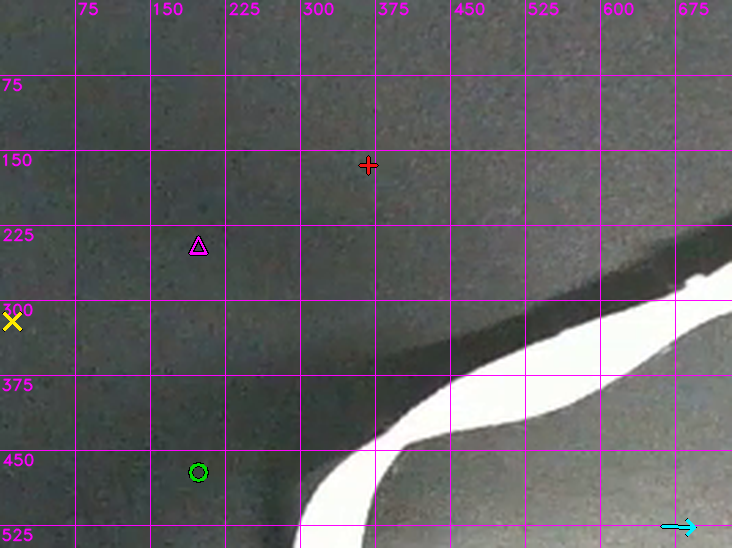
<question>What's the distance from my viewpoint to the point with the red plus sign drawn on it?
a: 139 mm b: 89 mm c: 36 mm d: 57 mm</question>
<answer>a: 139 mm</answer>
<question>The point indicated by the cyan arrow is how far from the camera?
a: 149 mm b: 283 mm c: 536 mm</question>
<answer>a: 149 mm</answer>
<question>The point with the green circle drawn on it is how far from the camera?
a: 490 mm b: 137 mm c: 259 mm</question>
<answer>b: 137 mm</answer>
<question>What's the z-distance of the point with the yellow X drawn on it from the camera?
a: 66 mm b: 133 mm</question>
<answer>b: 133 mm</answer>
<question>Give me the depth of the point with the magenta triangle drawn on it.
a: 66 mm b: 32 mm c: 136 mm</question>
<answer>c: 136 mm</answer>
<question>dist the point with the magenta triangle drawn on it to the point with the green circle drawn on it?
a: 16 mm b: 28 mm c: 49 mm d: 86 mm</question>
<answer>b: 28 mm</answer>
